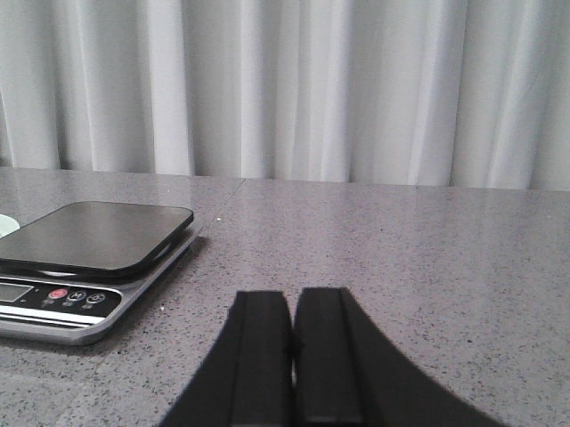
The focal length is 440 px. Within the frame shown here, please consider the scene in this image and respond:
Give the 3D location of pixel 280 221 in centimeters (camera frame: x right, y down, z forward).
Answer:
(-0.2, 2.3, 53.5)

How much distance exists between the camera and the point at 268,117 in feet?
2.381

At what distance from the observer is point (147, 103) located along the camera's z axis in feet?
2.488

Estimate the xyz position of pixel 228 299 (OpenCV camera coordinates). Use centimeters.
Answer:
(-4.4, 7.8, 35.8)

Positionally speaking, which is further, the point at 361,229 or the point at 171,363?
the point at 361,229

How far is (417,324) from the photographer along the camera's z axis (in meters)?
0.334

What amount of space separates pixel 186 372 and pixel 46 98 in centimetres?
65.2

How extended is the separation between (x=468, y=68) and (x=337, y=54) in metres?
0.200

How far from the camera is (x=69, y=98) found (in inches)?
30.15

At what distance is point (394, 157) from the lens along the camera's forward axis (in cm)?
72.5

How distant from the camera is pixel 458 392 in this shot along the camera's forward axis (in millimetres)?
264

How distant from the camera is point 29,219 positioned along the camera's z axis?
0.526 m

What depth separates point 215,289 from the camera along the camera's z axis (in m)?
0.373

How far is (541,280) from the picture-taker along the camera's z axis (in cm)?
40.7

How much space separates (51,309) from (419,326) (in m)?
0.263

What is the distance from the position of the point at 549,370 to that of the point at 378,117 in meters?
0.494

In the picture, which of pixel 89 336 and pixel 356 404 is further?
pixel 89 336

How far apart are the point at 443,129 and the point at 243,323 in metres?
0.672

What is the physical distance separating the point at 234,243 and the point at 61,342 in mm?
207

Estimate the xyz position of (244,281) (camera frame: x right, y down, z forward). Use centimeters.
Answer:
(-3.3, 6.9, 38.7)

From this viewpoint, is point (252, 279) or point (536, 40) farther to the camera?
point (536, 40)

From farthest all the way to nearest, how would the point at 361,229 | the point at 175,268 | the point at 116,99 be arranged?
the point at 116,99 → the point at 361,229 → the point at 175,268

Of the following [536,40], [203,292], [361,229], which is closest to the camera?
[203,292]
